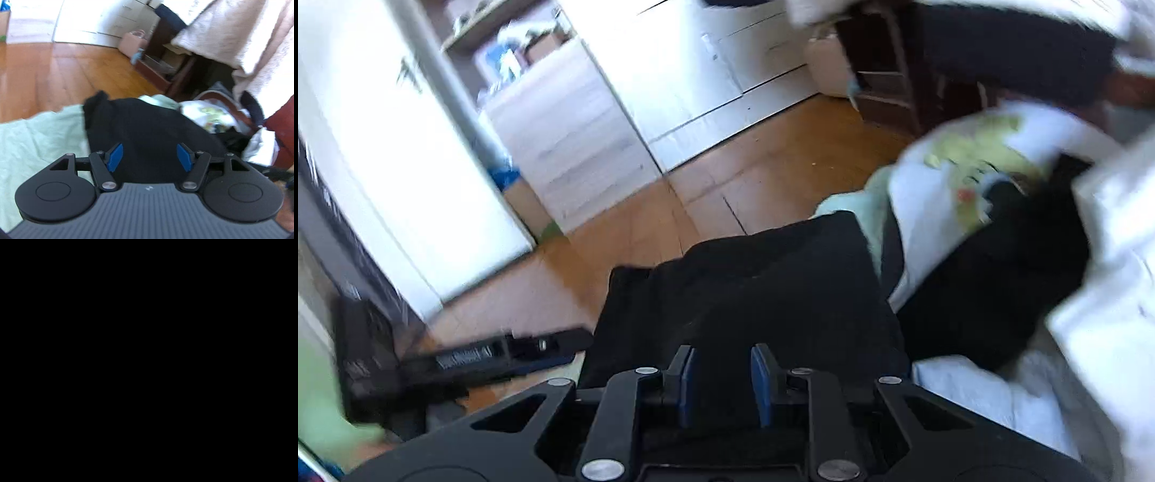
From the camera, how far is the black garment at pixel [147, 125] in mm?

About 256 mm

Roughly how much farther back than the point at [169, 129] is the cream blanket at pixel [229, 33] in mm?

About 83 mm

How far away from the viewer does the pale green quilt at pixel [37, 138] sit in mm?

About 265 mm

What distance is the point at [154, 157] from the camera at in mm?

About 214 mm

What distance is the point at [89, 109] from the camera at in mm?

About 241 mm

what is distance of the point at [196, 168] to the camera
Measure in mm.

About 77 mm

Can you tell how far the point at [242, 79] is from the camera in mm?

About 381 mm

